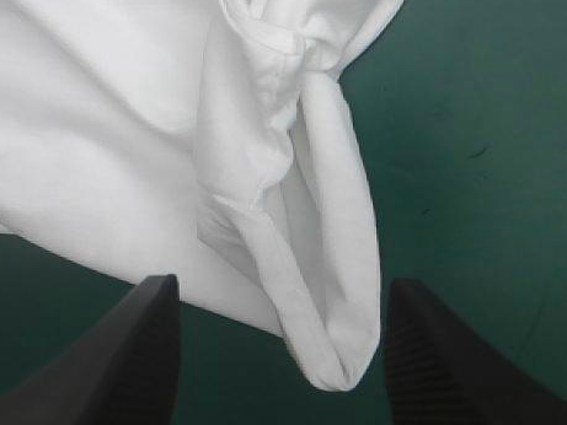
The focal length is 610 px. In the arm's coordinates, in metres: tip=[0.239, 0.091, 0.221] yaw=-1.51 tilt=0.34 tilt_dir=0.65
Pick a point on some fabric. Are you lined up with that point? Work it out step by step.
Fabric: at (113, 66)
Where the gripper would land: (333, 225)
Error right in the image ≈ -0.100 m
Error up in the image ≈ 0.060 m
Image right, in the arm's axes = (cos(yaw), sin(yaw)) = (cos(-1.51), sin(-1.51)) = (0.061, -0.998)
Image up, in the arm's axes = (-sin(yaw), cos(yaw)) = (0.998, 0.061)
Move = error right × image right + error up × image up = -0.100 × (0.061, -0.998) + 0.060 × (0.998, 0.061) = (0.054, 0.103) m
Target = tip + move = (0.239, 0.091) + (0.054, 0.103) = (0.293, 0.194) m
Length of the move = √(0.054² + 0.103²) = 0.116 m
Lined up (within 0.02 m)? 0.116 ≥ 0.02, so no
